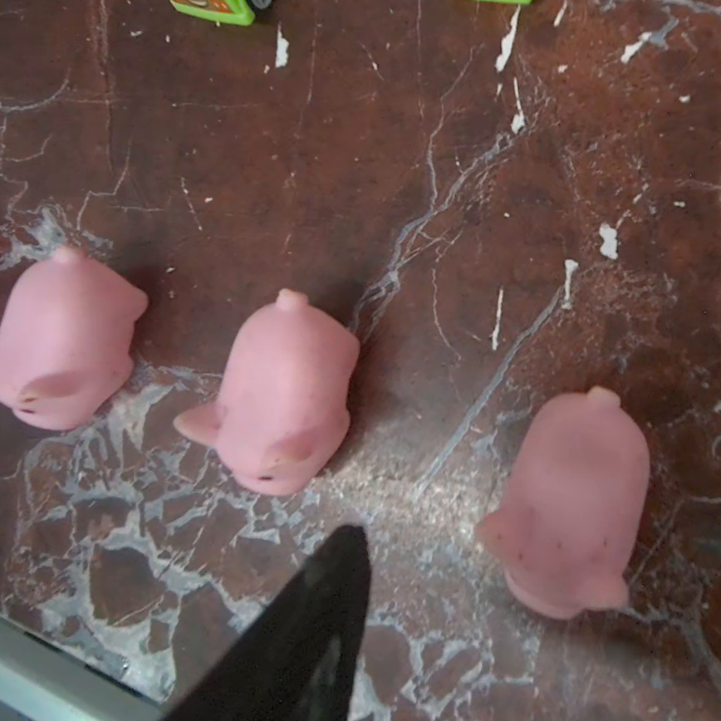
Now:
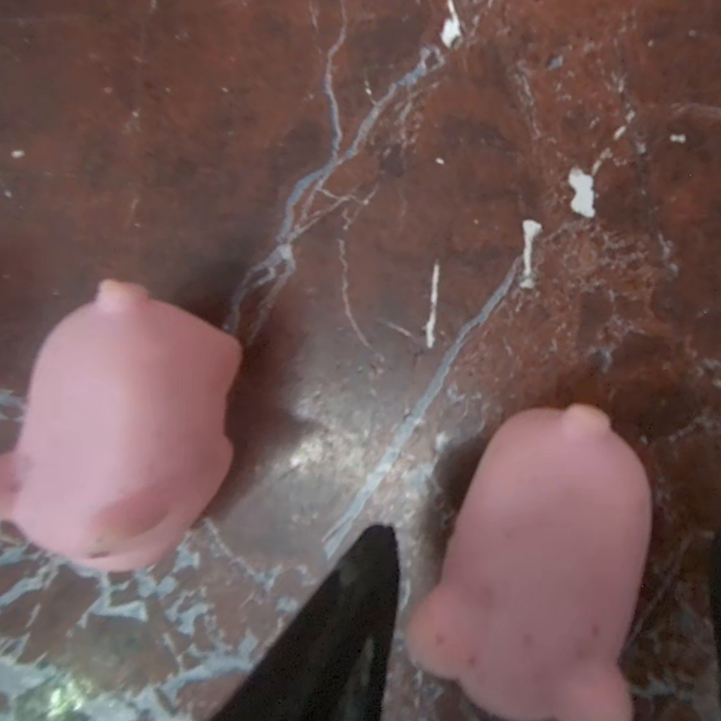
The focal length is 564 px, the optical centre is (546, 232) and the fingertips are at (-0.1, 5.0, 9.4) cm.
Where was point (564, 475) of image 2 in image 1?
[586, 430]
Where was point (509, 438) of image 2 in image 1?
[549, 410]
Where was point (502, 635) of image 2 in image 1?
[542, 540]
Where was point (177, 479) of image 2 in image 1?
[320, 429]
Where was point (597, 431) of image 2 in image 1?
[610, 405]
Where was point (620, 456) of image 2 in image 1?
[626, 423]
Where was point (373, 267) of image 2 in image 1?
[455, 289]
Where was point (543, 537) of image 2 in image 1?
[571, 475]
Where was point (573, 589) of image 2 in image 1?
[591, 513]
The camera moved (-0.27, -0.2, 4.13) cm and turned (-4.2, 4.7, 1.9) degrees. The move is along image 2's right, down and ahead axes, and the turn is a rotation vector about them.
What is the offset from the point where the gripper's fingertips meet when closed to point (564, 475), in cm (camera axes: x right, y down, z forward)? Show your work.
In image 1: (586, 430)
Lens distortion: small
Without the rotation = (586, 430) rotated by (4.2, -4.7, -1.9) degrees = (545, 384)
Parallax in y = 384 - 475 = -91 px
Pixels from centre = 384 - 232 = 152 px
Depth = (focal length * move down - pixels from centre * move ahead) / parallax = (564 * (-0.2) - 152 * 4.13) / (-91) = (-112.8 - 627.76) / (-91) = -740.56 / (-91) = 8.1 cm
Right of the camera: about 0.3 cm
Down from the camera: about 3.3 cm
Offset = (right, down, depth) - fingertips = (0.3, 3.3, 8.1) - (-0.1, 5.0, 9.4) = (0.4, -1.7, -1.3) cm
Between the fingers? no
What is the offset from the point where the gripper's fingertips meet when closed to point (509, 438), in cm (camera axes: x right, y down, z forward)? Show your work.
In image 1: (549, 410)
Lens distortion: small
Without the rotation = (549, 410) rotated by (4.2, -4.7, -1.9) degrees = (508, 366)
Parallax in y = 366 - 438 = -72 px
Pixels from centre = 366 - 232 = 134 px
Depth = (focal length * move down - pixels from centre * move ahead) / parallax = (564 * (-0.2) - 134 * 4.13) / (-72) = (-112.8 - 553.42) / (-72) = -666.22 / (-72) = 9.3 cm
Right of the camera: about -0.6 cm
Down from the camera: about 3.2 cm
Offset = (right, down, depth) - fingertips = (-0.6, 3.2, 9.3) - (-0.1, 5.0, 9.4) = (-0.5, -1.8, -0.1) cm
Between the fingers? maybe
